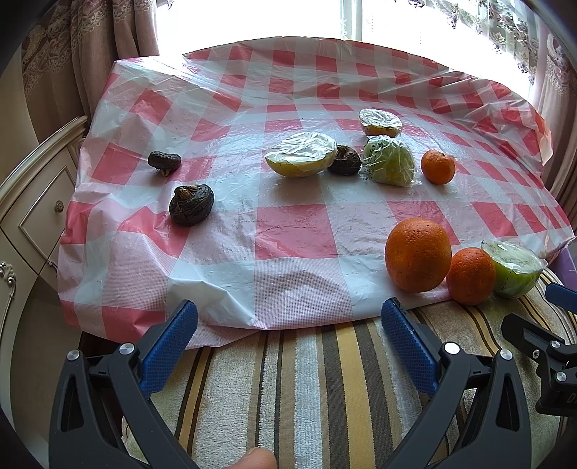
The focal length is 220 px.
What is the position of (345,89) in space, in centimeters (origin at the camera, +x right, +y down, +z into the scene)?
(13.8, -37.0, 44.7)

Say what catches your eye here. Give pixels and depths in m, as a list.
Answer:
- red-and-white checked plastic cloth (296, 231): 0.164 m

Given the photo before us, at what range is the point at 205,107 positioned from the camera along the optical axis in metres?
0.31

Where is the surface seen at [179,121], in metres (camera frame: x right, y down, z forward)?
(-0.170, -0.183, 0.278)

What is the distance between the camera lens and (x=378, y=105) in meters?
0.42

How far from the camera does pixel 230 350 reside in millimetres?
111

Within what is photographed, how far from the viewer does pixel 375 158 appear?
19.0 centimetres

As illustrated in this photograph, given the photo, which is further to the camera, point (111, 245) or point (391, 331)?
point (111, 245)

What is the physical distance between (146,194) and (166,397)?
19.9 centimetres

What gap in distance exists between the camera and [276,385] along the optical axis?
0.09m

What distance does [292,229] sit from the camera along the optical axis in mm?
166

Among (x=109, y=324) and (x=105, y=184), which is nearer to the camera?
(x=109, y=324)

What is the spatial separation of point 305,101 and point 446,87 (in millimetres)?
441

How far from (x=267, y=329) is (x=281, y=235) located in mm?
71

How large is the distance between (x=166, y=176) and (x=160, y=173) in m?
0.01

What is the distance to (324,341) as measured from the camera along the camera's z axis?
10.7cm

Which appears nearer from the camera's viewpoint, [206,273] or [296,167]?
[206,273]

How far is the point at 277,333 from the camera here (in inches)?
4.57
